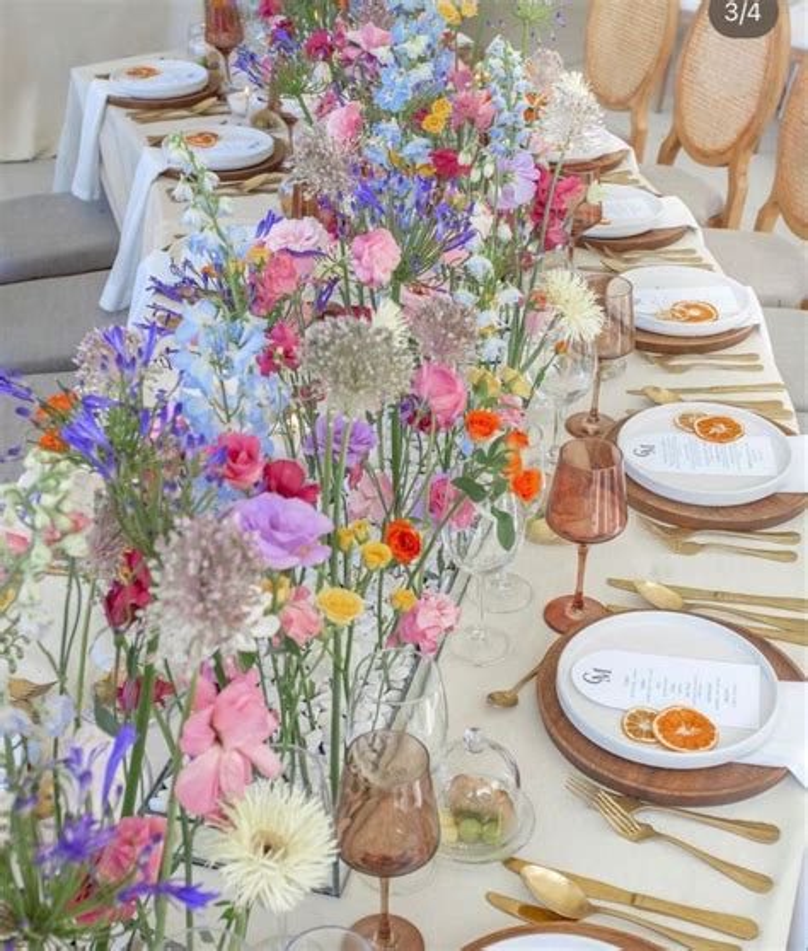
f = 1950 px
est. length of the white round plate at pixel (675, 646): 0.25 m.
breadth of the copper stemmed glass at pixel (585, 518): 0.08 m.
the gold fork at pixel (692, 815) span: 0.22 m.
greater longest dimension the gold knife at pixel (653, 904) vs the place card at pixel (672, 684): The gold knife.
